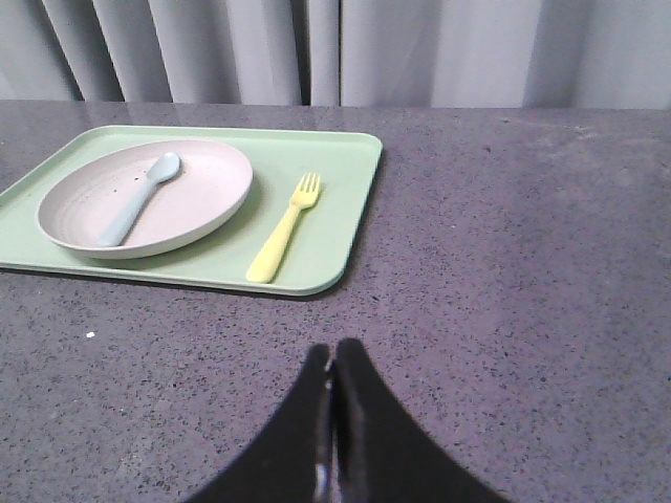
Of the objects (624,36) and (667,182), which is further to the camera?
(624,36)

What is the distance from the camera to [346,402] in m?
0.087

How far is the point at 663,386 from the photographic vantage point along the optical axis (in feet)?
1.013

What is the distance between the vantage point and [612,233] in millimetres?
428

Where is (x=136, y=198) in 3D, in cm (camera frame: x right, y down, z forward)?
(-18.9, -3.9, 50.1)

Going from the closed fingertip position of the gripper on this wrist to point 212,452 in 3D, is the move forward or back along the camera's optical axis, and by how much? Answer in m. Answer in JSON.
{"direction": "forward", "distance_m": 0.181}

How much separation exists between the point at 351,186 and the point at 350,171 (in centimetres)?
2.9

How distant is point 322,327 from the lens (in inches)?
14.50

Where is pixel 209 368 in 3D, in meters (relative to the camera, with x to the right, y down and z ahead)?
(-0.082, 0.086, 0.346)

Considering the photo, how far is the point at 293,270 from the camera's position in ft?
1.364

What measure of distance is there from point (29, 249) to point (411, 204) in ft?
1.145

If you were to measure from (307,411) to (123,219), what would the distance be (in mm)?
435

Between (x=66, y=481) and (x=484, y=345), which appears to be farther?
(x=484, y=345)

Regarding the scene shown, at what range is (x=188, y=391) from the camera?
0.333 metres

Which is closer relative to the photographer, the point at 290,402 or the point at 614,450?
the point at 290,402

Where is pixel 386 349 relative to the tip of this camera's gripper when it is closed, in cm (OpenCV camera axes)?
(3.3, 4.2, 23.1)

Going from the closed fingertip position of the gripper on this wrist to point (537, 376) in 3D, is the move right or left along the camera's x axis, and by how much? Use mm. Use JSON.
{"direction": "right", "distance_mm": 124}

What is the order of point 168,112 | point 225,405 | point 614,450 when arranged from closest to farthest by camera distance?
1. point 614,450
2. point 225,405
3. point 168,112

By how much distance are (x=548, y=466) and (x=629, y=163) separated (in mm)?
353

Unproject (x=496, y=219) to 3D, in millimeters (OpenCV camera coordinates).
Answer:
(144, -17, 455)

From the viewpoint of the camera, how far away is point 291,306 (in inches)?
15.25

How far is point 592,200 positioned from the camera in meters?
0.467

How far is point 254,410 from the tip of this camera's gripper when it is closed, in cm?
22.0

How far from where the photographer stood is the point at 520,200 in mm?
476

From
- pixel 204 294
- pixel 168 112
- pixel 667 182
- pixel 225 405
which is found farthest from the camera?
pixel 168 112

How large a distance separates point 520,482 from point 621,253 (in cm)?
22.0

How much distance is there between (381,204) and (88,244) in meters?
0.264
